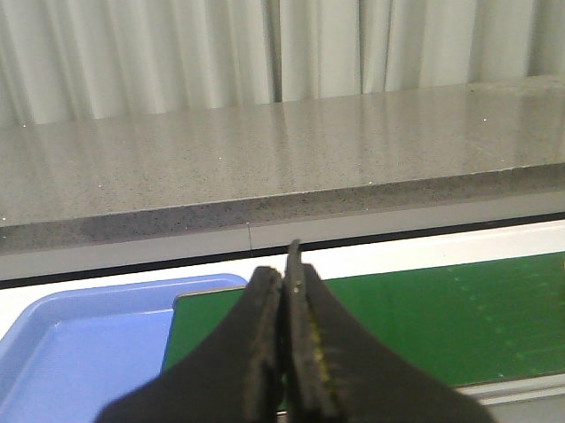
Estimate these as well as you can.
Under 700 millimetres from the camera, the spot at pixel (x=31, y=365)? yes
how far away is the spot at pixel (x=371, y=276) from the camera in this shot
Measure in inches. 17.9 inches
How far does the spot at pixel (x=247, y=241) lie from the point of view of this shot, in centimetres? 63.3 centimetres
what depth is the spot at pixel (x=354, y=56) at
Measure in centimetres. 115.8 centimetres
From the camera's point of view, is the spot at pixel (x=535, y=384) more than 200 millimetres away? yes
